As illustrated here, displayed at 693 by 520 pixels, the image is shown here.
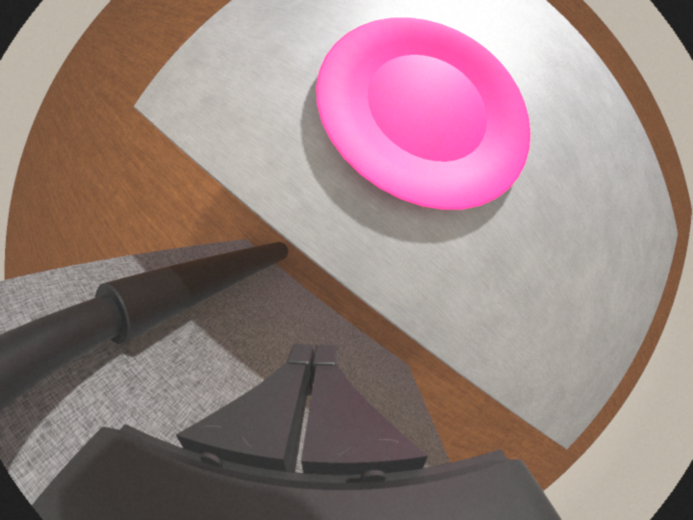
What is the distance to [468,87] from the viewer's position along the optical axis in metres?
0.208

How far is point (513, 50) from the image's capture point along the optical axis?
20.0 cm

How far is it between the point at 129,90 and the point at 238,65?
1.999 m

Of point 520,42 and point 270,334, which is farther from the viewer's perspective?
point 270,334

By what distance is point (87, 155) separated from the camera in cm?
107.8

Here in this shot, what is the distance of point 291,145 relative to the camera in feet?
0.729

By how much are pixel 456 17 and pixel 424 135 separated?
0.215 meters

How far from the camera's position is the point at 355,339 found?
107.1 cm

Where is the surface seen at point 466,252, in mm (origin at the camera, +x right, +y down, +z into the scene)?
(123, -7, 236)

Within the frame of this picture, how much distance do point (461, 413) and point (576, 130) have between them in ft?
5.572

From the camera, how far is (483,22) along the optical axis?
0.195 meters

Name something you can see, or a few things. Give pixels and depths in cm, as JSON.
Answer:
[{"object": "plate", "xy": [423, 113], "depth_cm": 21.4}]

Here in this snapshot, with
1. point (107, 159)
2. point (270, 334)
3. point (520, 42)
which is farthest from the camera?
point (107, 159)

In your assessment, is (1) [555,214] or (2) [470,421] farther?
(2) [470,421]

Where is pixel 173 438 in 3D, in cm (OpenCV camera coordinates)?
(-23.0, 23.8, 21.3)

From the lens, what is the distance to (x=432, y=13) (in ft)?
0.643

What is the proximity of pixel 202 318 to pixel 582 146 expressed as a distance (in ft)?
2.537

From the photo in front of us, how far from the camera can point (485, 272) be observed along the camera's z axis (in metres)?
0.238
